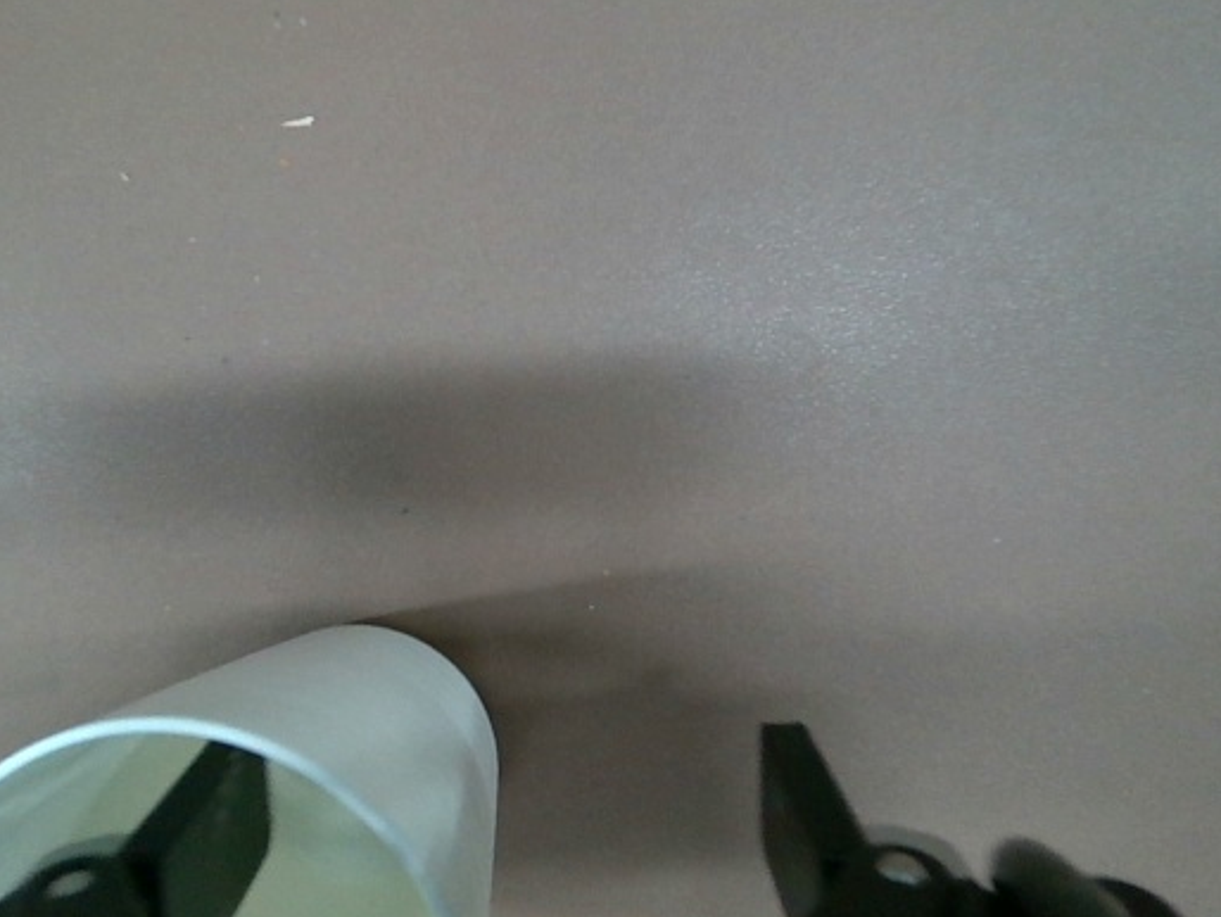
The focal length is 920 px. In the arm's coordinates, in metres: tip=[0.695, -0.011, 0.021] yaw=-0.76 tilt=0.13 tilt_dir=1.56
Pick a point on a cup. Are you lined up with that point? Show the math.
Cup: pixel (362, 725)
Where the gripper would land: (510, 744)
Offset right in the picture: about -0.014 m
Offset up in the picture: about 0.018 m
Picture right, in the arm's axes = (cos(yaw), sin(yaw)) = (cos(-0.76), sin(-0.76)) = (0.725, -0.689)
Picture up, in the arm's axes = (-sin(yaw), cos(yaw)) = (0.689, 0.725)
Move = offset right * picture right + offset up * picture up = -0.014 * (0.725, -0.689) + 0.018 * (0.689, 0.725) = (0.002, 0.023) m
Target = tip + move = (0.695, -0.011) + (0.002, 0.023) = (0.697, 0.012) m
Distance to move = sqrt(0.002^2 + 0.023^2) = 0.023 m
Lined up (within 0.02 m)? 0.023 >= 0.02, so no
